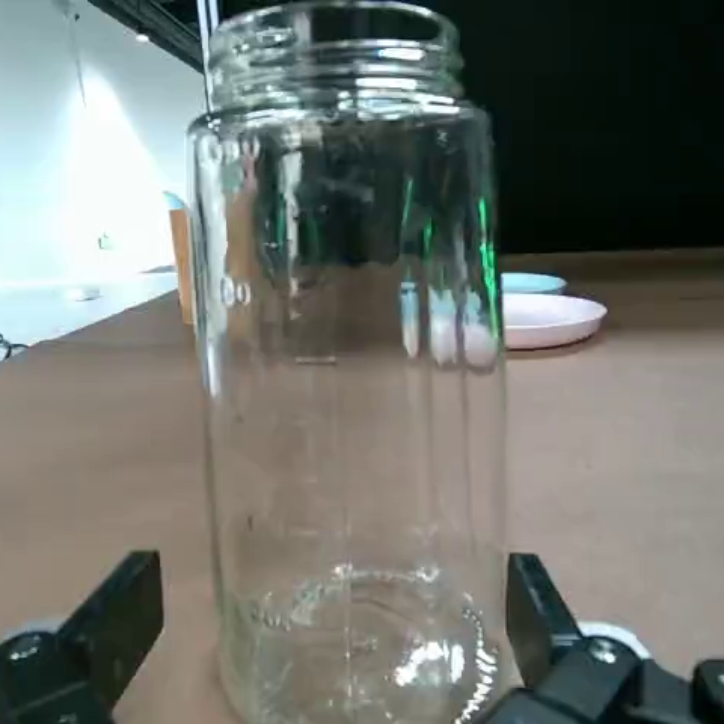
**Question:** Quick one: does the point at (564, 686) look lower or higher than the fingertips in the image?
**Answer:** lower

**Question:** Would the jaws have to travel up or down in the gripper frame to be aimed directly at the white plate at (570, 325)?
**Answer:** up

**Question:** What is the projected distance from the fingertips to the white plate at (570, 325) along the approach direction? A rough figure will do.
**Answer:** 35 cm

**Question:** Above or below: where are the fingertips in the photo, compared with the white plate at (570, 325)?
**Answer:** below

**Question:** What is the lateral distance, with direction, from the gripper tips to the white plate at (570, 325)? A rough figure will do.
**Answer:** right 18 cm

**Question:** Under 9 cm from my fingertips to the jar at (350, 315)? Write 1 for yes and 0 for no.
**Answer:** 1

